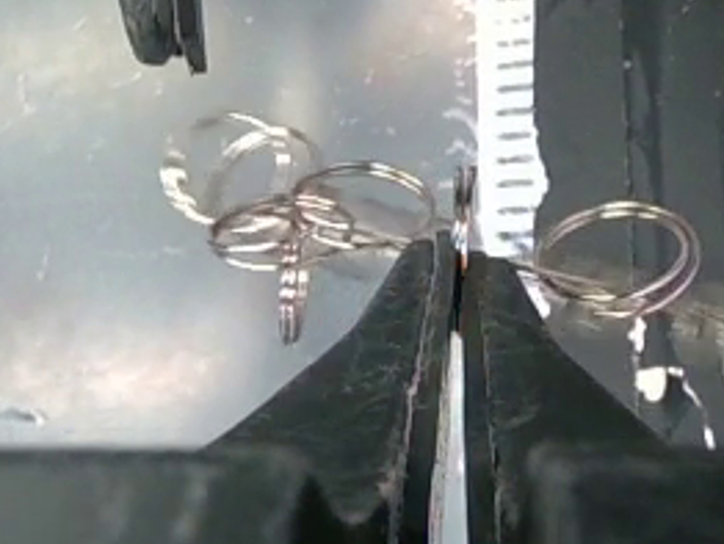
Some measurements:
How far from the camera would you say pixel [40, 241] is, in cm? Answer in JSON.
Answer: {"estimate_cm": 57.7}
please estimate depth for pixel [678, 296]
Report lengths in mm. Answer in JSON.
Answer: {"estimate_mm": 446}
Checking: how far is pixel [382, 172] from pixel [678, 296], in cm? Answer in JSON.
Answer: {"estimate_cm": 14.3}
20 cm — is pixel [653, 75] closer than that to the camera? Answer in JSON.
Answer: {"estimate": false}
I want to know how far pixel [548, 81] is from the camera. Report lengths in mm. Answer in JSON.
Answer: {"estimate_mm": 474}
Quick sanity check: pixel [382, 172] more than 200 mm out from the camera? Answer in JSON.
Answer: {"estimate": true}
